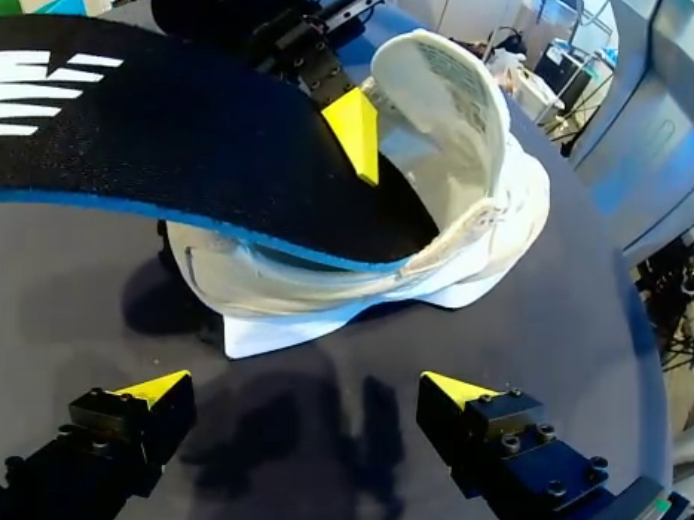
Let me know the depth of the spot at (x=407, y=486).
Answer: 15.8 cm
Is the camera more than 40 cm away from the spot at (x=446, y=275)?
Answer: no
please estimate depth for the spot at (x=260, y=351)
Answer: 17.6 cm
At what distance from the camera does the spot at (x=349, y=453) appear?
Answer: 16.3 cm
